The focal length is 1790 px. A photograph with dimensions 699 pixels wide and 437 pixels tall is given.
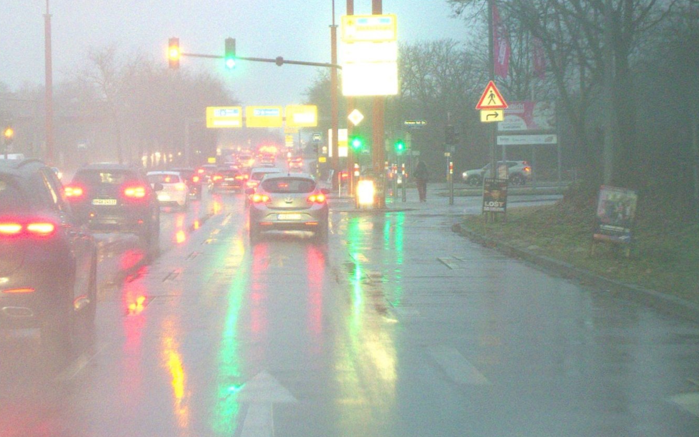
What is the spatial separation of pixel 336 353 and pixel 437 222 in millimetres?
6005

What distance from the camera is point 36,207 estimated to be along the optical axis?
44.9 feet

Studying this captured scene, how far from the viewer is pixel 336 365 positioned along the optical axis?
215 feet

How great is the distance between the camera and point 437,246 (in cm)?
6537

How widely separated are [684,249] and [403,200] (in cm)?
3498

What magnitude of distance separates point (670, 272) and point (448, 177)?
41.0 m

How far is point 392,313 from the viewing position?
6545cm

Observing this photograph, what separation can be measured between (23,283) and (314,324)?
51982 millimetres

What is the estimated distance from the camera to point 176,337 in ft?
44.8

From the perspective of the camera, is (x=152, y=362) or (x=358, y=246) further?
(x=358, y=246)

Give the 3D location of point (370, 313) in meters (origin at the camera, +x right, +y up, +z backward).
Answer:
(0.76, -3.44, -65.60)

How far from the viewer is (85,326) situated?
45.1ft

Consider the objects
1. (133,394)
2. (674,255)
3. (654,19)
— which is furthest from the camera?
(654,19)

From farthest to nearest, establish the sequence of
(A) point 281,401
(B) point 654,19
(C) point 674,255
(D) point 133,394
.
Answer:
(A) point 281,401, (B) point 654,19, (C) point 674,255, (D) point 133,394

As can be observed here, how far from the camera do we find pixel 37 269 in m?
13.7

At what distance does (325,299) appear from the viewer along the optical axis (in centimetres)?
6542

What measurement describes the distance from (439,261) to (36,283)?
52.0m

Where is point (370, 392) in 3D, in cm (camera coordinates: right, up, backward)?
(78, -632, -6541)

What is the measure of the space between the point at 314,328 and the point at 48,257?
2041 inches

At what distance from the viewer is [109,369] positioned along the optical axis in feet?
45.1

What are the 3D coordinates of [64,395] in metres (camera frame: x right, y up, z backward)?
(-2.16, -1.34, -13.56)

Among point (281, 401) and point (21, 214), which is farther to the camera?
point (281, 401)

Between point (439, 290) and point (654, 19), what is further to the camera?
point (439, 290)
